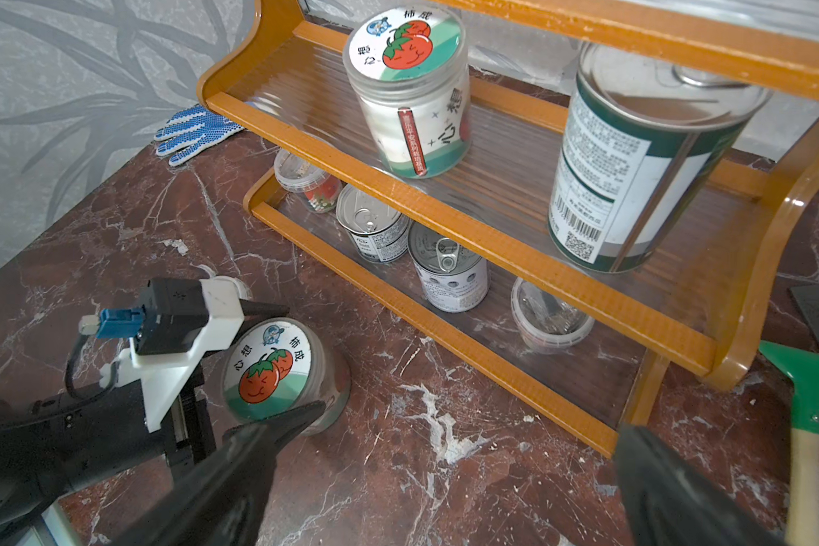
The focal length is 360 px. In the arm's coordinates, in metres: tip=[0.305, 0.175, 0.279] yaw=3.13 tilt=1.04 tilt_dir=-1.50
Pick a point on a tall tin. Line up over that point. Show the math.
Tall tin: pixel (637, 153)
Going straight down, the gripper lands at: (485, 471)
Error right in the picture ≈ 0.079 m
Error up in the picture ≈ 0.099 m
Picture right, in the arm's axes = (cos(yaw), sin(yaw)) = (cos(3.13), sin(3.13)) = (-1.000, 0.012)
Picture up, in the arm's axes = (-sin(yaw), cos(yaw)) = (-0.012, -1.000)
Move = error right * picture right + error up * picture up = 0.079 * (-1.000, 0.012) + 0.099 * (-0.012, -1.000) = (-0.080, -0.098) m
New position = tip + move = (0.305, 0.175) + (-0.080, -0.098) = (0.225, 0.077) m
Distance to move = sqrt((-0.080)^2 + (-0.098)^2) = 0.127 m
Lined up to begin with (within 0.02 m)? 0.127 >= 0.02, so no
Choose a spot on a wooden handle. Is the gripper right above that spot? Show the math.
Wooden handle: pixel (805, 484)
Going straight down, the gripper lands at: (485, 471)
Error right in the picture ≈ 0.241 m
Error up in the picture ≈ -0.008 m
Picture right, in the arm's axes = (cos(yaw), sin(yaw)) = (cos(3.13), sin(3.13)) = (-1.000, 0.012)
Picture up, in the arm's axes = (-sin(yaw), cos(yaw)) = (-0.012, -1.000)
Move = error right * picture right + error up * picture up = 0.241 * (-1.000, 0.012) + (-0.008) * (-0.012, -1.000) = (-0.241, 0.011) m
New position = tip + move = (0.305, 0.175) + (-0.241, 0.011) = (0.064, 0.186) m
Distance to move = sqrt((-0.241)^2 + 0.011^2) = 0.241 m
Lined up (within 0.02 m)? 0.241 >= 0.02, so no
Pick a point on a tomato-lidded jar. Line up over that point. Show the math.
Tomato-lidded jar: pixel (409, 98)
Going straight down, the gripper lands at: (485, 471)
Error right in the picture ≈ -0.028 m
Error up in the picture ≈ 0.182 m
Picture right, in the arm's axes = (cos(yaw), sin(yaw)) = (cos(3.13), sin(3.13)) = (-1.000, 0.012)
Picture up, in the arm's axes = (-sin(yaw), cos(yaw)) = (-0.012, -1.000)
Move = error right * picture right + error up * picture up = -0.028 * (-1.000, 0.012) + 0.182 * (-0.012, -1.000) = (0.026, -0.182) m
New position = tip + move = (0.305, 0.175) + (0.026, -0.182) = (0.331, -0.007) m
Distance to move = sqrt(0.026^2 + (-0.182)^2) = 0.184 m
Lined up to begin with (within 0.02 m)? 0.184 >= 0.02, so no
